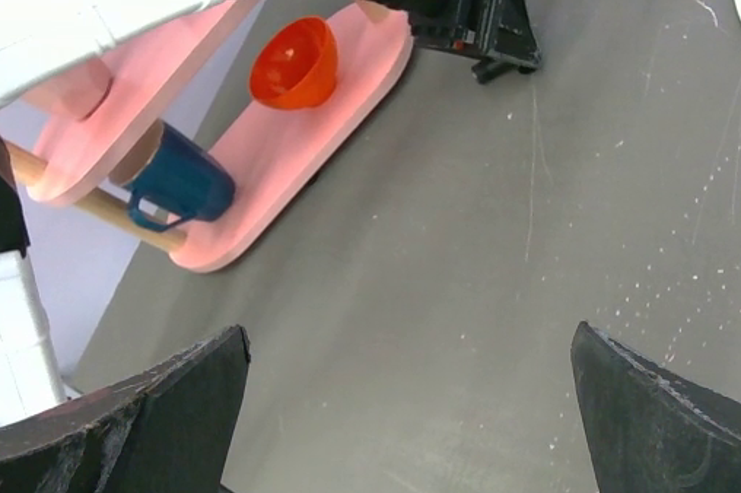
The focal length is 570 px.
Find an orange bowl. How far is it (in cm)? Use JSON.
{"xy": [293, 75], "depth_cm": 63.6}
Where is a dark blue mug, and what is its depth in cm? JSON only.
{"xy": [167, 172], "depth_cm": 57.5}
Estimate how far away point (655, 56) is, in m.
0.471
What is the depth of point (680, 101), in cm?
44.1
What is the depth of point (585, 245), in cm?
43.4
